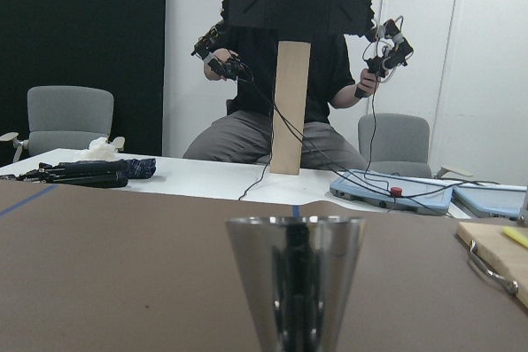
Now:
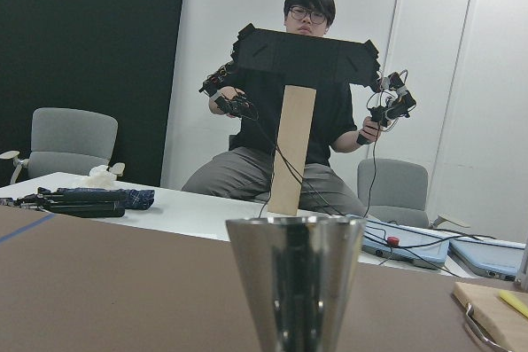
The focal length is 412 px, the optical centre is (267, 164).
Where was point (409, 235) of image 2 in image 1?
[412, 185]
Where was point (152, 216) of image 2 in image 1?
[156, 184]
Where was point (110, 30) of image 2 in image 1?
[95, 1]
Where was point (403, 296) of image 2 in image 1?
[407, 239]
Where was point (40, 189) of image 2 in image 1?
[41, 164]
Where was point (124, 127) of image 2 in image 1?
[120, 100]
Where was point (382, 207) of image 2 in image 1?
[384, 162]
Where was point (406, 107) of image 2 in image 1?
[403, 55]
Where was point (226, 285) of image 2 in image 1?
hidden
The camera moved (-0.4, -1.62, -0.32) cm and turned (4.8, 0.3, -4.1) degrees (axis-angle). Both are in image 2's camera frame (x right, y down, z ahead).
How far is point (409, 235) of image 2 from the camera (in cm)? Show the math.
Match in image 1: (412, 185)
Lens distortion: small
With the camera's turn undone = (412, 185) rotated by (-4.8, -0.3, 4.1) degrees = (408, 230)
Shift in y = 230 − 235 = -5 px, too small to triangulate
Estimated depth ≈ 113.8 cm
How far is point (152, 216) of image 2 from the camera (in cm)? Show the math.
Match in image 1: (156, 184)
Lens distortion: small
With the camera's turn undone = (156, 184) rotated by (-4.8, -0.3, 4.1) degrees = (151, 211)
Shift in y = 211 − 216 = -5 px, too small to triangulate
Estimated depth ≈ 107.0 cm
